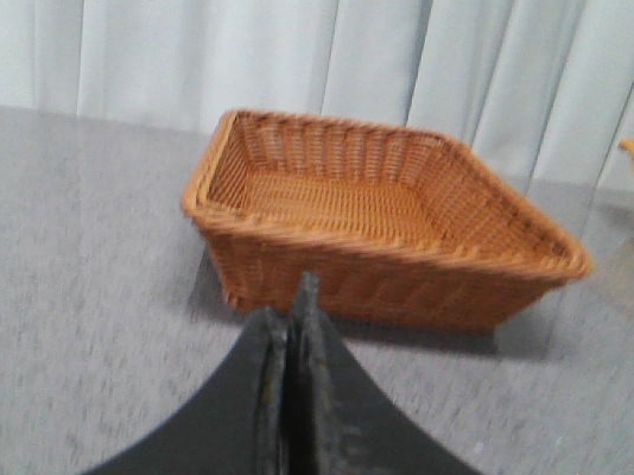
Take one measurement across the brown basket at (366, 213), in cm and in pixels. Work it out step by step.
Actual size ≈ 23.7 cm
Edge pixels: (183, 204), (574, 240)
Apparent size = sqrt((574 - 183)^2 + (240 - 204)^2) = 393 px
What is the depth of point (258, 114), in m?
0.602
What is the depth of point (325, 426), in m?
0.076
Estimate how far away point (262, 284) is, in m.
0.337
